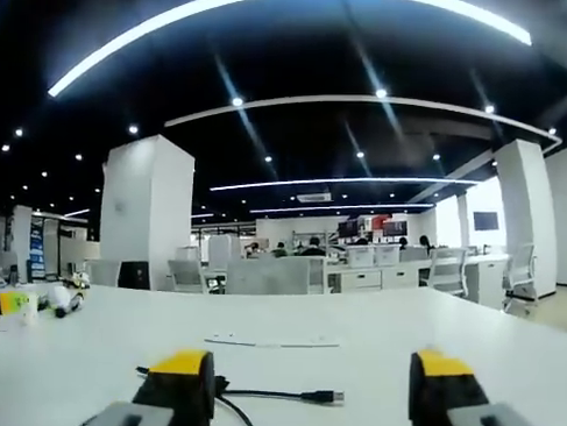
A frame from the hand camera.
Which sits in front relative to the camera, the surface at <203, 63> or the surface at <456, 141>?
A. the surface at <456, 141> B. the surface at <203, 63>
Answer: B. the surface at <203, 63>
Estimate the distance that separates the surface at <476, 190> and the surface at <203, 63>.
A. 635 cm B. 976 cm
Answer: A. 635 cm
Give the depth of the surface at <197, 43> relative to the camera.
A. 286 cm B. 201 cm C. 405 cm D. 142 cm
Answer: B. 201 cm
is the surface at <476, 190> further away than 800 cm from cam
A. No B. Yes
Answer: A. No
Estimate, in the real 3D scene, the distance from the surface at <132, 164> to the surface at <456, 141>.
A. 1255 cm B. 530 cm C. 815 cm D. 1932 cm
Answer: B. 530 cm
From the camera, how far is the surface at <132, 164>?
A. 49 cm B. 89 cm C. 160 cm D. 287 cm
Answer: D. 287 cm
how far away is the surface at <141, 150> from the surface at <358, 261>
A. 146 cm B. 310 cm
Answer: B. 310 cm
